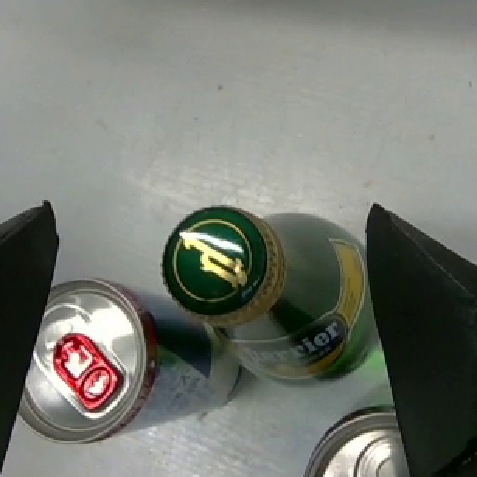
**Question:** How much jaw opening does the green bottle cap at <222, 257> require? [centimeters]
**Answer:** 2.8

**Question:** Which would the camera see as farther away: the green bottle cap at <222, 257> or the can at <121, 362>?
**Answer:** can

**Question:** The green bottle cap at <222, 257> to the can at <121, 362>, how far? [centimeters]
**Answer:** 7.8

